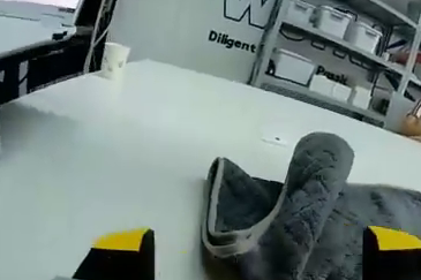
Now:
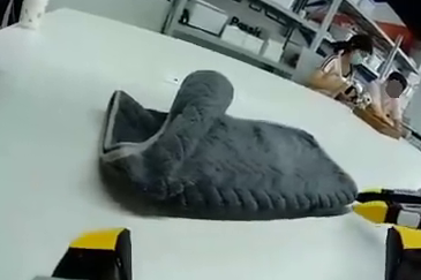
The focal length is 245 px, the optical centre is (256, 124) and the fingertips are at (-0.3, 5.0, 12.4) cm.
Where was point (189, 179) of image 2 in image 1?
[318, 274]
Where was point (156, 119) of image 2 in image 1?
[266, 190]
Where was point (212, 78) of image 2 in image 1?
[333, 144]
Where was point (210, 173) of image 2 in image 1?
[340, 262]
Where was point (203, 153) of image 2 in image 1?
[329, 236]
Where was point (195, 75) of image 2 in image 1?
[311, 139]
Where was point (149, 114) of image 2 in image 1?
[257, 185]
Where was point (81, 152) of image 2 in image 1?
[175, 230]
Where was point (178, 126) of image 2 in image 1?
[303, 206]
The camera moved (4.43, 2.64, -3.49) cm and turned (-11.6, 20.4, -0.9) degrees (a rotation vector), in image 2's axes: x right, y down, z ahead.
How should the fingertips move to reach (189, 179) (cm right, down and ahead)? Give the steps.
Same point in image 1: (318, 274)
Lens distortion: too large to triangulate
Depth ≈ 20.4 cm
Right of the camera ≈ -5.8 cm
Down from the camera ≈ 4.7 cm
Offset = (right, down, depth) - fingertips = (-5.8, 4.7, 20.4) - (-0.3, 5.0, 12.4) = (-5.5, -0.3, 8.0) cm
Between the fingers? no
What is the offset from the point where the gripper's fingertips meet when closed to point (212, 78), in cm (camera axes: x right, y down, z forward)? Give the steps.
Same point in image 1: (333, 144)
Lens distortion: too large to triangulate
Depth ≈ 30.4 cm
Right of the camera = (x - centre x) * depth / focal length = (212 - 256) * 30.4 / 245 = -5.5 cm
Down from the camera = (y - centre y) * depth / focal length = (78 - 124) * 30.4 / 245 = -5.7 cm
Offset = (right, down, depth) - fingertips = (-5.5, -5.7, 30.4) - (-0.3, 5.0, 12.4) = (-5.2, -10.7, 18.0) cm
Between the fingers? no
